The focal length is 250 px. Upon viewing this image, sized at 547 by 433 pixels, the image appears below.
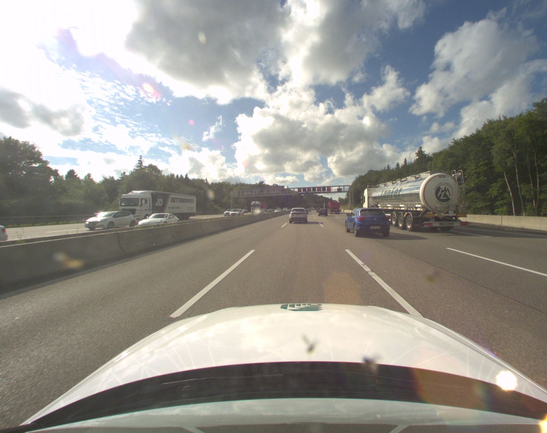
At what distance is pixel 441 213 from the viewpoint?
41.1ft

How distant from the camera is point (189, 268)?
698cm

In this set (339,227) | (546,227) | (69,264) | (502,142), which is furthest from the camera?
(502,142)

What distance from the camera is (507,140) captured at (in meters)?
34.9

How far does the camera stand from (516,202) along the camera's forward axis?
118 ft

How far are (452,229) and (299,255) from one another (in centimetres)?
1146

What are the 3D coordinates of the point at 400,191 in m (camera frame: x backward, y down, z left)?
(-17.14, -1.74, -9.03)

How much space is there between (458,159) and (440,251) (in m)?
52.8

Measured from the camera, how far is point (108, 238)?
886cm

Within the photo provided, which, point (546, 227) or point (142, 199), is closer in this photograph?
point (546, 227)

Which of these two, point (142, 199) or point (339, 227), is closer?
point (339, 227)

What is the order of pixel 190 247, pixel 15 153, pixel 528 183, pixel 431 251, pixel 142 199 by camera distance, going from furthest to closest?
1. pixel 15 153
2. pixel 528 183
3. pixel 142 199
4. pixel 190 247
5. pixel 431 251

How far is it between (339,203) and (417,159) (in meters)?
27.8

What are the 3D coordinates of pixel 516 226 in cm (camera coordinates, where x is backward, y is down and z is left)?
(-1439, 61, -1512)

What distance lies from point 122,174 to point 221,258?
77.5 meters

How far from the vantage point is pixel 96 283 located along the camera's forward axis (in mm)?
5958

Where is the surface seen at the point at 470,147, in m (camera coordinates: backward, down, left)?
(-44.50, -12.96, -37.61)

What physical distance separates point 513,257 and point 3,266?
12.7 m

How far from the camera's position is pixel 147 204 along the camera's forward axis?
32.5m

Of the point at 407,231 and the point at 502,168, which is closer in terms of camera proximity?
the point at 407,231

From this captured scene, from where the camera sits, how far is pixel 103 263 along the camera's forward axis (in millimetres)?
8190

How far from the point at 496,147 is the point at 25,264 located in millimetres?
51216

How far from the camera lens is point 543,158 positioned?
114 ft
